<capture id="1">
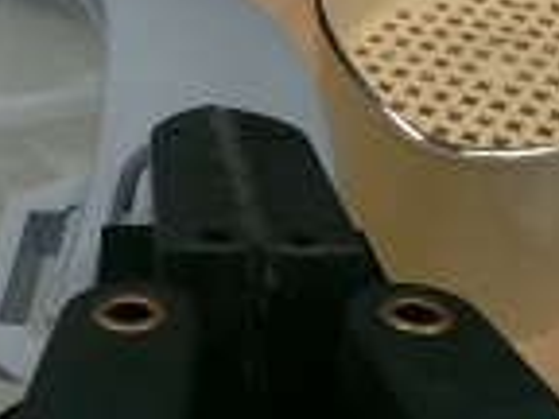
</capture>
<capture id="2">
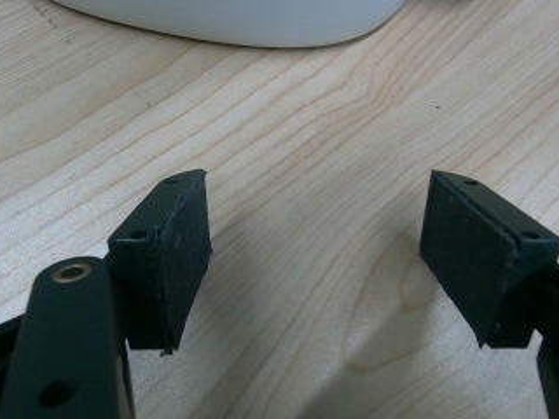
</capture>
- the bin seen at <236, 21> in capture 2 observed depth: 135mm
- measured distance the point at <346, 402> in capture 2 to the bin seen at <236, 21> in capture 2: 125mm
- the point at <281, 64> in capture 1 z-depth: 140mm
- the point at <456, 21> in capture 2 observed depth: 148mm
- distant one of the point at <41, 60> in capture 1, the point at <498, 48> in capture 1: the point at <498, 48> in capture 1
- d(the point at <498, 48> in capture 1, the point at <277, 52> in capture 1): 252mm
